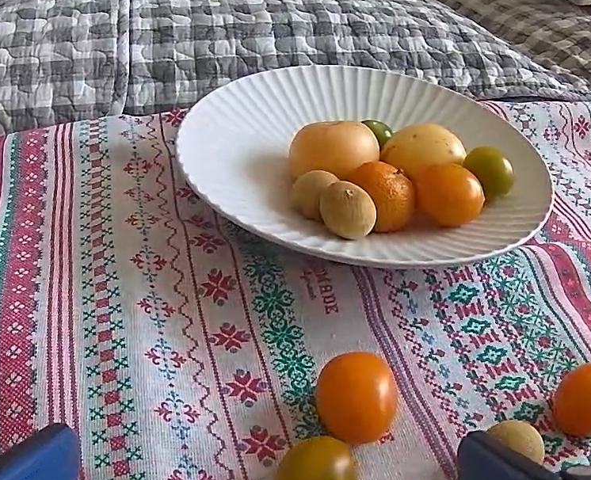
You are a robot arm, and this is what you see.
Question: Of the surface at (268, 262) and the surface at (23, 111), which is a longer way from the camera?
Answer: The surface at (23, 111) is deeper.

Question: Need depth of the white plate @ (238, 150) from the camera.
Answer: The white plate @ (238, 150) sits about 342 millimeters away.

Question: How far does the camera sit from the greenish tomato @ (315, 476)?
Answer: The depth is 189 millimeters.

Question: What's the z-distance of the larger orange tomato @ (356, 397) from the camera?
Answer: It's roughly 217 millimeters from the lens.

